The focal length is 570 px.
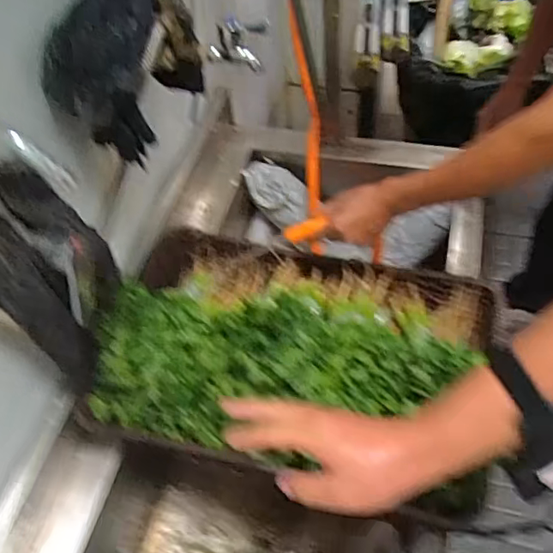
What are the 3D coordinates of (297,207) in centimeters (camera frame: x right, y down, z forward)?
(4.8, -15.5, 125.8)

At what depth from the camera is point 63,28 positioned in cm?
60.3

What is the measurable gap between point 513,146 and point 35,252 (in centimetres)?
56.5

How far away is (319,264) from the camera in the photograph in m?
0.930

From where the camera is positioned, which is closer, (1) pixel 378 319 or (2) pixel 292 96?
(1) pixel 378 319

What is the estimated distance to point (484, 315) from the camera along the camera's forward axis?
0.880 metres

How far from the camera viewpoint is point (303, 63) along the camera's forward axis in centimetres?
112.4

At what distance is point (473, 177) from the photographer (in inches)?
27.83

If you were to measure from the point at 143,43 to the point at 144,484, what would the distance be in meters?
0.791

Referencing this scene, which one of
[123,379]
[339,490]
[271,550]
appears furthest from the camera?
[271,550]

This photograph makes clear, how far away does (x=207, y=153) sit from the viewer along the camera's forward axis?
3.975 ft

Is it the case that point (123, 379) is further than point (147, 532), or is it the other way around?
point (147, 532)

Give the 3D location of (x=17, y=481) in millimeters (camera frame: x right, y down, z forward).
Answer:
(-352, 279, 770)

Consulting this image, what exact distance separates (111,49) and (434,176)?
41.8 cm

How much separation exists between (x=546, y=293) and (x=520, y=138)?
0.792 meters

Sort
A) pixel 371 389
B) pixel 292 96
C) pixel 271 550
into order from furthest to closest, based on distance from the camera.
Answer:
pixel 292 96, pixel 271 550, pixel 371 389

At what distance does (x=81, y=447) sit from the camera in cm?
88.4

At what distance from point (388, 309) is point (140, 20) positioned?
526 millimetres

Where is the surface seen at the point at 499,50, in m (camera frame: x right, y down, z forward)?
(0.551, -0.559, 1.395)

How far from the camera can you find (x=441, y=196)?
0.743 metres

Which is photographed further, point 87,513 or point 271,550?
point 271,550

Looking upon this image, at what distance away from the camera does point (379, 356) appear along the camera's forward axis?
0.731 metres

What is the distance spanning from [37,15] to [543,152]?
0.818 meters
